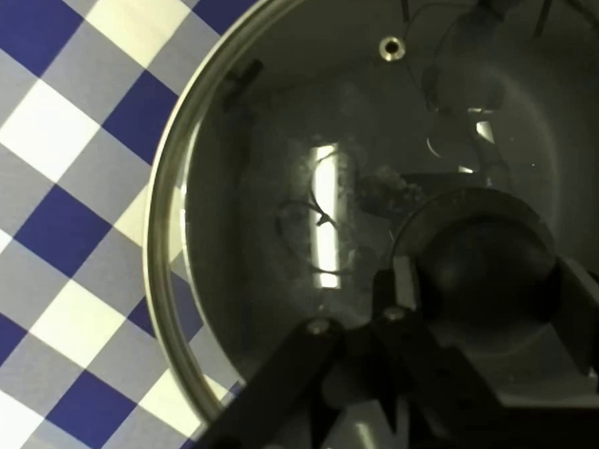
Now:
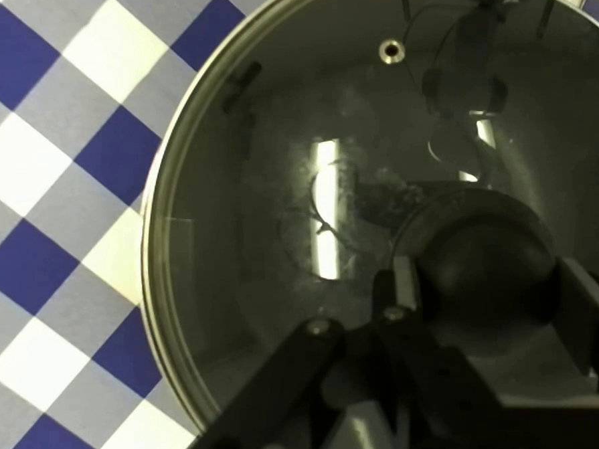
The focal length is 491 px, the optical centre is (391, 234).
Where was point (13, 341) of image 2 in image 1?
[52, 303]
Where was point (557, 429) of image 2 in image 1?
on the gripper
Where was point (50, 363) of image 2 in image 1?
[87, 322]
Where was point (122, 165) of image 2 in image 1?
[147, 130]
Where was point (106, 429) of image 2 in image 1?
[144, 384]
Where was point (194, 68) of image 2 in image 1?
[216, 31]
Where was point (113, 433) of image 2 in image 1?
[148, 391]
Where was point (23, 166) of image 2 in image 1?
[53, 133]
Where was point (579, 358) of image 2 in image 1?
on the gripper
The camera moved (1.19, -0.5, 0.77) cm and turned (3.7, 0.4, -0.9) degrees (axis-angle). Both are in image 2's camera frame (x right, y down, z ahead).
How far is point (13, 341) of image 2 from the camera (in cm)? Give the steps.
Match in image 1: (52, 303)
Lens distortion: small
Corrected for the turn = (52, 303) rotated by (-3.7, -0.4, 0.9) degrees = (42, 331)
Disparity in x = 42 - 13 = 29 px
Pixels from centre = 42 - 391 = -349 px
Depth = (focal length × move right - pixels from centre × move ahead) / disparity = (491 × 1.19 - (-349) × 0.77) / 29 = (584.29 - (-268.73)) / 29 = 853.02 / 29 = 29.4 cm
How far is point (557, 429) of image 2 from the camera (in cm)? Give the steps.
Match in image 1: it moves with the camera, so can't triangulate
Estimated depth ≈ 9.1 cm
